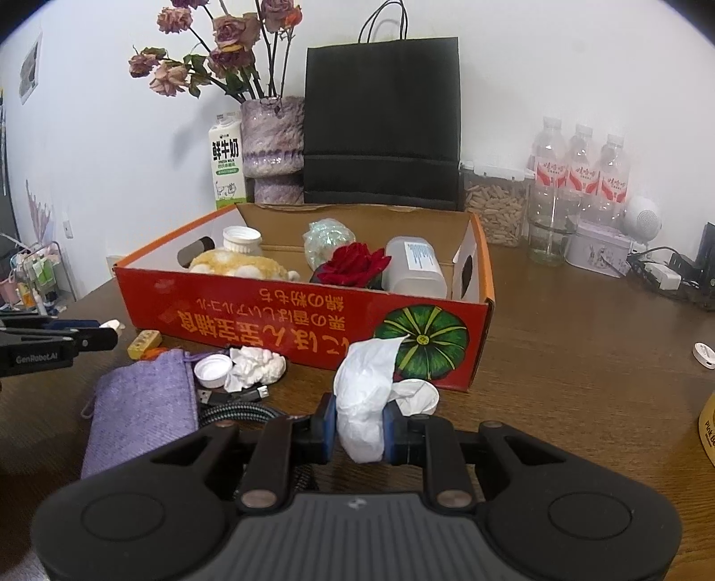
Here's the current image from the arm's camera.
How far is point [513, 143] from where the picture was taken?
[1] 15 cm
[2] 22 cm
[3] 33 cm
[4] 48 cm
4
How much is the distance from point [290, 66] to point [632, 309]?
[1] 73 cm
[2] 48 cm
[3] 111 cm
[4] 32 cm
1
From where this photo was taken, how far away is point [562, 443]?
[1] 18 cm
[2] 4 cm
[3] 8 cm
1
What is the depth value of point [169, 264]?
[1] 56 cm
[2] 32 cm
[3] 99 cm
2
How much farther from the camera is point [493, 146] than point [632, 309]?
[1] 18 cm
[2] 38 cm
1
